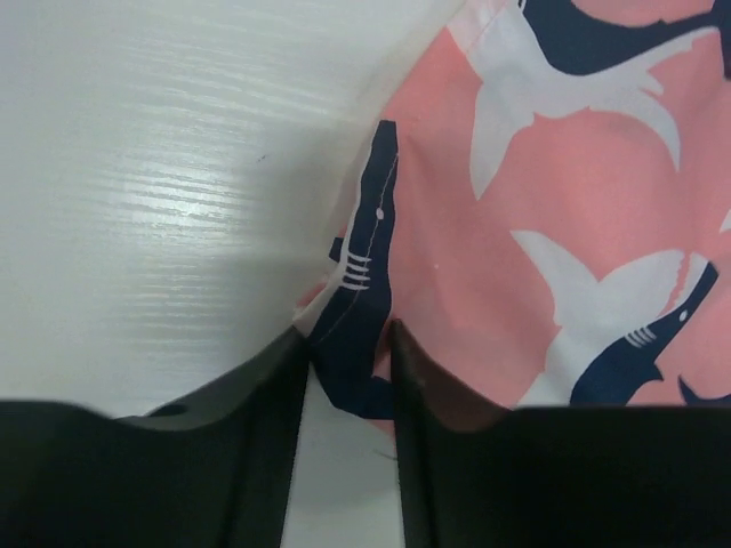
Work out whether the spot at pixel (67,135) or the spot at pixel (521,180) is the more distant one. The spot at pixel (521,180)
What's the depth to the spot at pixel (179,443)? 4.7 cm
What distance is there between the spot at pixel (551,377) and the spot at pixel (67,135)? 17.8 cm
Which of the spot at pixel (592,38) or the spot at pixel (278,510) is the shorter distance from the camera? The spot at pixel (278,510)
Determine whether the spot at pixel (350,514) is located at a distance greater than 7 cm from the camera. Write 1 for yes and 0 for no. 1
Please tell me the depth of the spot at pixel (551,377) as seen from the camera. 16.5 cm
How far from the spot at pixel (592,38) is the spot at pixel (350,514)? 18.6 cm
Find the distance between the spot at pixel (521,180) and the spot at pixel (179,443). 13.7 cm
